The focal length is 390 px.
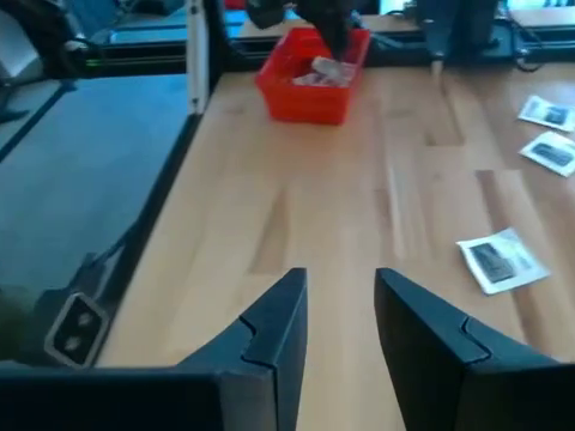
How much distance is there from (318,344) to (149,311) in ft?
0.465

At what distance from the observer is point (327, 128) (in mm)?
464

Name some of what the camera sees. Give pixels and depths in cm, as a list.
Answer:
- packet (502, 260): 31.7 cm

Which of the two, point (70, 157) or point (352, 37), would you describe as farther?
point (70, 157)

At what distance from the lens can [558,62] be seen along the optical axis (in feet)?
1.676

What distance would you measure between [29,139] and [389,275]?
86.21 inches

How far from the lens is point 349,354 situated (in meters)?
0.281

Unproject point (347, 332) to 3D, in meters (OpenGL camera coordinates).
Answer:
(0.046, -0.088, -0.293)

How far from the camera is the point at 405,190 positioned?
38.4cm

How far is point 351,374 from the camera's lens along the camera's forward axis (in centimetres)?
27.2

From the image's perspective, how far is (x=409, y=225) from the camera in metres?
0.355

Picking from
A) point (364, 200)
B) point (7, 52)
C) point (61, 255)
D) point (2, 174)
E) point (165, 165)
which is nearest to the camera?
point (364, 200)

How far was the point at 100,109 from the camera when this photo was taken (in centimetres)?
197.8

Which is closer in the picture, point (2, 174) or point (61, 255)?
point (61, 255)

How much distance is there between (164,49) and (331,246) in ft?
1.421

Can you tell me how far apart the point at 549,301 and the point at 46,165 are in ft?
6.286

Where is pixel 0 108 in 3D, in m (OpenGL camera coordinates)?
(-1.463, 0.548, -2.056)

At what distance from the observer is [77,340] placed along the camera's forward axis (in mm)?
279
